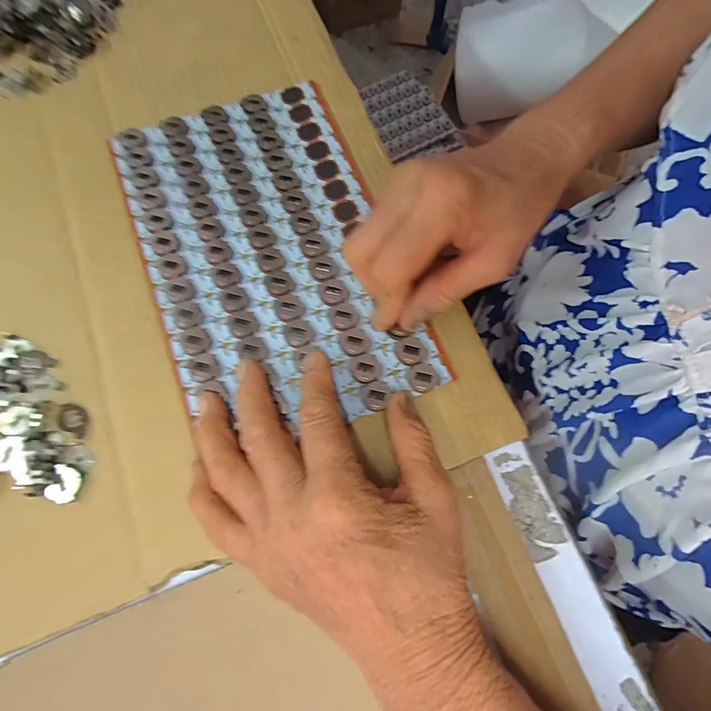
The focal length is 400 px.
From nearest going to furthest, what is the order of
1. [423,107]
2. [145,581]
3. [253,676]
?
[145,581], [253,676], [423,107]

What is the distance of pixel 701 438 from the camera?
0.185 meters

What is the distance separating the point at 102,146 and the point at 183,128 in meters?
0.059

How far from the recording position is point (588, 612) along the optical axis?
0.210 m

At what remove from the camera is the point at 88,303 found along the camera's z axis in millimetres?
251

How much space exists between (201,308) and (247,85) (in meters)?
0.192

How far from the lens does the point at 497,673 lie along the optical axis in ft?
0.519

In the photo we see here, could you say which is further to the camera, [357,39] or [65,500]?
[357,39]

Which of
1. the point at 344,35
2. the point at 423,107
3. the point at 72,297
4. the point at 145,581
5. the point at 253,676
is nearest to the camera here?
the point at 145,581

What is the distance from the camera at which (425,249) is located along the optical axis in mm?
197

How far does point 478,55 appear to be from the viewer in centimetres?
88.4

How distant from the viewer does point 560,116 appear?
22.1 cm

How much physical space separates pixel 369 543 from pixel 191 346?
0.154 meters

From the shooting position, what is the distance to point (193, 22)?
324mm

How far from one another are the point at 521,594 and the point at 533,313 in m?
0.174

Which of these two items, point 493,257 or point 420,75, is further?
point 420,75

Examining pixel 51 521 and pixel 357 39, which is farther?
pixel 357 39

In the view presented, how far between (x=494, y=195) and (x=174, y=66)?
287 millimetres

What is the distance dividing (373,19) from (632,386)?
1.716 metres

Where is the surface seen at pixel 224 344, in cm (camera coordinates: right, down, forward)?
(-8.1, -0.7, 24.4)

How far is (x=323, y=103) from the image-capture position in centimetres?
29.8

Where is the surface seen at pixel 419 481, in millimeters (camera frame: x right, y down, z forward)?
(31, 61, 191)

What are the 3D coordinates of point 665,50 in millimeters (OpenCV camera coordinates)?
(188, -185, 240)
